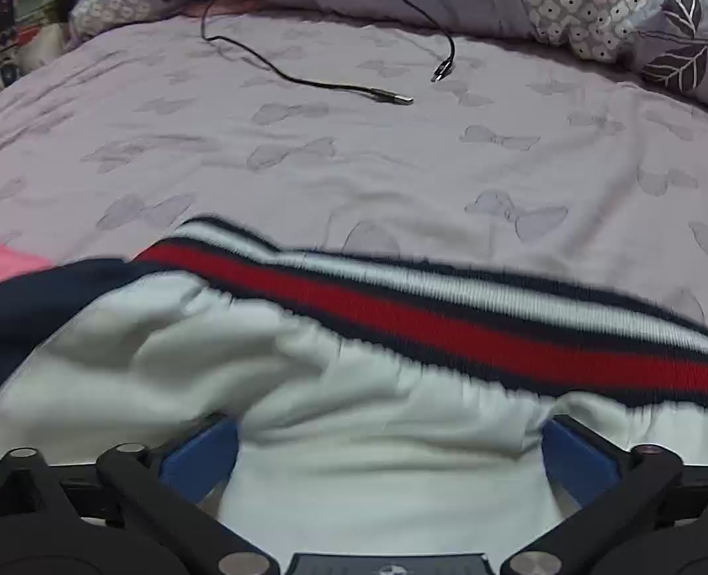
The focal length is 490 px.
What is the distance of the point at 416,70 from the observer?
0.430 metres

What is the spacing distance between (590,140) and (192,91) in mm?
337

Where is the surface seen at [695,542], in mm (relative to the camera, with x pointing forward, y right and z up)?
(50, 46, -35)

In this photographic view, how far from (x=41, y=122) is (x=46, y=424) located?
0.419m

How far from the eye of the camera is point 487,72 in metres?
0.431

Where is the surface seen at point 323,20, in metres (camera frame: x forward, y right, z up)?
(0.576, -0.045, 0.342)

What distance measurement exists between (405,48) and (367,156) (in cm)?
25.0

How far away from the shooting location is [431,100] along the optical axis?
1.226ft

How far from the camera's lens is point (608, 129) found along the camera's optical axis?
347mm

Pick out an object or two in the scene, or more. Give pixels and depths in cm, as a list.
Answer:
- bed [448,157]: 30.3 cm

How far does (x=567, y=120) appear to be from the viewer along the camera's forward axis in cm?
35.3

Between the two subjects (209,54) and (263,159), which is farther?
(209,54)

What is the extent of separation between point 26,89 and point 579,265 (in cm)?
62.9

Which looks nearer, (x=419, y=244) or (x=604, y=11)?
(x=419, y=244)

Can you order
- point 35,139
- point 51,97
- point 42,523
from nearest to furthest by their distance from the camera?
point 42,523
point 35,139
point 51,97

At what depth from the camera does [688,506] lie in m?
0.069

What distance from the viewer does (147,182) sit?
0.289 m

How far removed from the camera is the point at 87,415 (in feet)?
0.343
